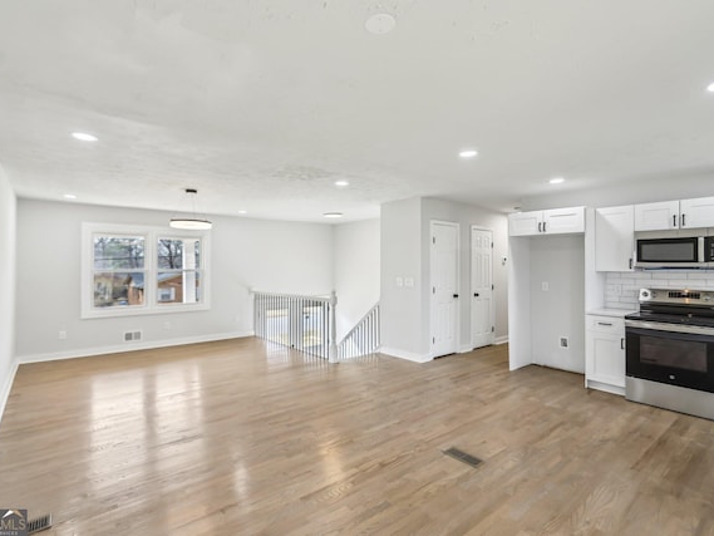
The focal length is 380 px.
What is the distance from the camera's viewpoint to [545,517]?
2.30 m

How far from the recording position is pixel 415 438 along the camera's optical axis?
3.30m

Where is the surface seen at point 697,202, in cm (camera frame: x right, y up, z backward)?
(352, 68, -401)

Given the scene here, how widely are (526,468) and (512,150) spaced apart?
8.65 feet

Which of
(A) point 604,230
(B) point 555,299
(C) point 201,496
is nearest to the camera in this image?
(C) point 201,496

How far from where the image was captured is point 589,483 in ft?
8.72

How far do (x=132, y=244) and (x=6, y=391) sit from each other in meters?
3.11

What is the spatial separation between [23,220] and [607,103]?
7.68m

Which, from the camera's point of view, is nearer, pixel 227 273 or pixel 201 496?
pixel 201 496

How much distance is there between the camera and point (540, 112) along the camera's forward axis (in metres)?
2.62

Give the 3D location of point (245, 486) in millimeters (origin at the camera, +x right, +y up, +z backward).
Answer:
(-771, -1502, -2587)

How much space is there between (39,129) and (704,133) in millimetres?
5192

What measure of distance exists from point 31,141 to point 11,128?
11.7 inches

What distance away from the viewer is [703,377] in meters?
3.78

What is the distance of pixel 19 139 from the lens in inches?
122

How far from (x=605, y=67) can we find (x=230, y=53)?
1.95 metres

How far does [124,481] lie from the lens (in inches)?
104

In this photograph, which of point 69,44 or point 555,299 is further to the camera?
point 555,299

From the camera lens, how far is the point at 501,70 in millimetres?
2059

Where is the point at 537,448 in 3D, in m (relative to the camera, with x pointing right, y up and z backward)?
(1.48, -1.49, -3.15)

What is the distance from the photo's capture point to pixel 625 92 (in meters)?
2.34

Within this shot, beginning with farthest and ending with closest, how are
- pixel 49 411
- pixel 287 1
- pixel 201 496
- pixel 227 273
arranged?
pixel 227 273
pixel 49 411
pixel 201 496
pixel 287 1

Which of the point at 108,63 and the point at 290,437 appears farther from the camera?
the point at 290,437
